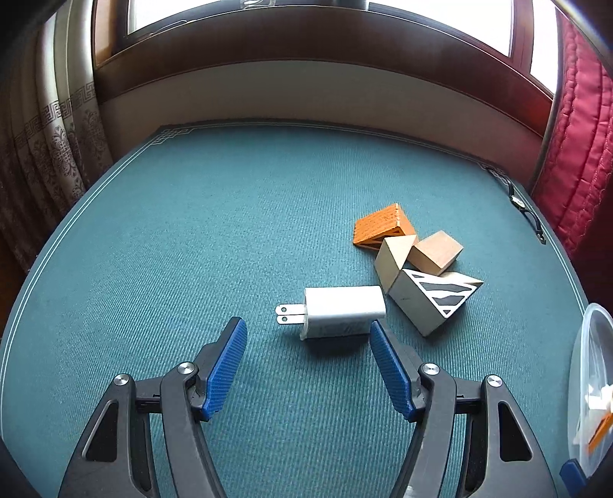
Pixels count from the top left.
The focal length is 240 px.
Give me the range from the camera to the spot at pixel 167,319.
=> The depth is 0.134 metres.
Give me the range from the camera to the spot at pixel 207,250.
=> The depth is 0.174 metres.
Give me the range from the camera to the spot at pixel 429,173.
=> The depth is 0.278 metres.
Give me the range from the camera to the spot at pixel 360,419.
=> The depth is 0.103 metres.
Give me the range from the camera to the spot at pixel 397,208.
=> The depth is 0.172 metres.
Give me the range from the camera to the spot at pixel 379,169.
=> The depth is 0.267 metres.
